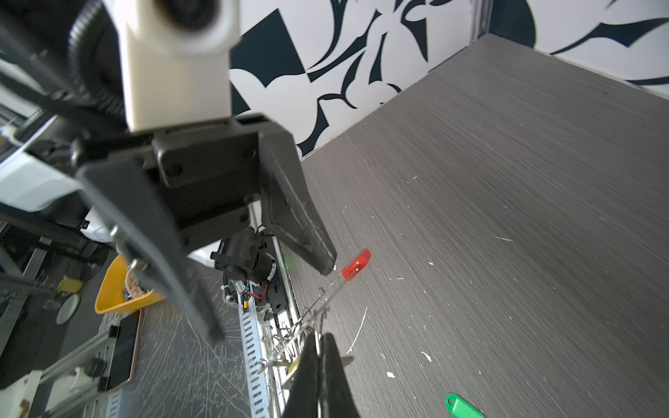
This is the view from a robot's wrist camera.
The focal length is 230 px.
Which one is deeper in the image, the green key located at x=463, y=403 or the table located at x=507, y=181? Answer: The table
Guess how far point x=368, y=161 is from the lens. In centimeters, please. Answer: Approx. 57.1 cm
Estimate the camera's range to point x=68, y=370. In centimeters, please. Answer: Approx. 63.1 cm
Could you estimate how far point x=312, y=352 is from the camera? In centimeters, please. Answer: Approx. 8.0 cm
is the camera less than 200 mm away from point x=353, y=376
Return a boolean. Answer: False
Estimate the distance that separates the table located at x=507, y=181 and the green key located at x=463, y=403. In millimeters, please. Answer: Approx. 340 mm
